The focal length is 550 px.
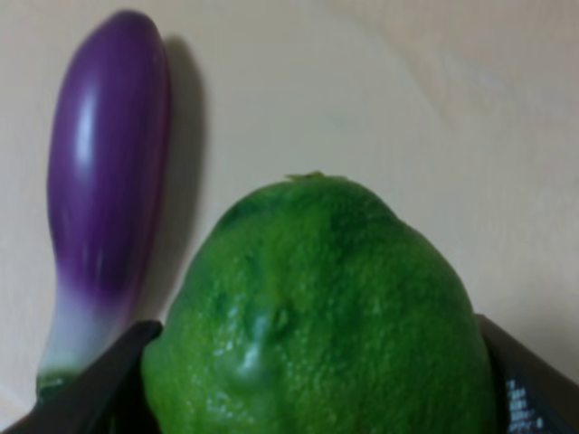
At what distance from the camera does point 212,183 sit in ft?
0.879

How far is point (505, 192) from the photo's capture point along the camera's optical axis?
0.233m

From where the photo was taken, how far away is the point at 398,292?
8.5cm

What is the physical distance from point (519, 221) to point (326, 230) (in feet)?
0.557

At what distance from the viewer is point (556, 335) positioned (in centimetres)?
22.5

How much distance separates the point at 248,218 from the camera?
93 millimetres

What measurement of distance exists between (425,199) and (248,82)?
10.1 centimetres

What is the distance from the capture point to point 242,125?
266 millimetres

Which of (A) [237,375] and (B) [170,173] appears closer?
(A) [237,375]

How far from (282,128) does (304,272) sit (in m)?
0.185

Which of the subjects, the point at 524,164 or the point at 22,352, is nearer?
the point at 524,164

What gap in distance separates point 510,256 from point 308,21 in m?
0.140

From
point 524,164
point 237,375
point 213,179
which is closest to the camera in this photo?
point 237,375

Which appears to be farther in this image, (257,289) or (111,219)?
(111,219)

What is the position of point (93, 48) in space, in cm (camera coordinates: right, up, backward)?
(-8.7, 7.4, -24.3)

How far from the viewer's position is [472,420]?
0.277 feet

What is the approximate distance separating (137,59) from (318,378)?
0.672 ft

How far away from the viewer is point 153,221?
0.860 feet

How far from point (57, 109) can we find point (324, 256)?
202 millimetres

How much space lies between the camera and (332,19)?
0.845ft

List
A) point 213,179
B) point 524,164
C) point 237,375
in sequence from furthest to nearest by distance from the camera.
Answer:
point 213,179 → point 524,164 → point 237,375

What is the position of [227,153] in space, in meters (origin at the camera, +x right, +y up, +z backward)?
(-0.031, 0.031, -0.267)

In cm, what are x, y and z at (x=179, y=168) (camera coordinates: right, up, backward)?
(-5.5, 2.4, -27.3)
